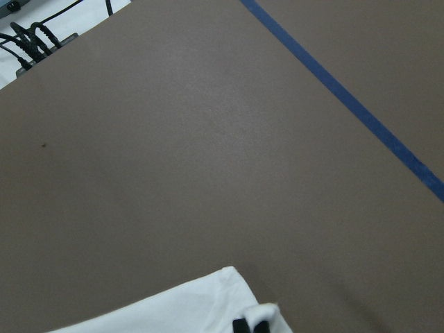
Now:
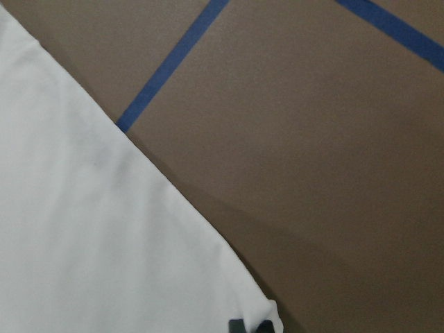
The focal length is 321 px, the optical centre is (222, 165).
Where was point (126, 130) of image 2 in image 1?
out of view
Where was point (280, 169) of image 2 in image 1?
out of view
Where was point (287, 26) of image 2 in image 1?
out of view
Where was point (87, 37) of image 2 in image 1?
out of view
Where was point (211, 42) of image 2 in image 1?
out of view
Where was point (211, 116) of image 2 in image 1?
out of view
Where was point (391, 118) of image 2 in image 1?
out of view
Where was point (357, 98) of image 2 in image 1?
out of view
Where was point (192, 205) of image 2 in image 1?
out of view
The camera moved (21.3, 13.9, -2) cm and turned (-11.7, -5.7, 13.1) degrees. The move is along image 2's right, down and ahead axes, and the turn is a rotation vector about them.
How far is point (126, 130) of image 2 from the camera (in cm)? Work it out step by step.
Match in image 1: out of view, so can't triangulate
Estimated depth ≈ 20.1 cm
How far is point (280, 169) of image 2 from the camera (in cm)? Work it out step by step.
Match in image 1: out of view, so can't triangulate
Estimated depth ≈ 17.3 cm
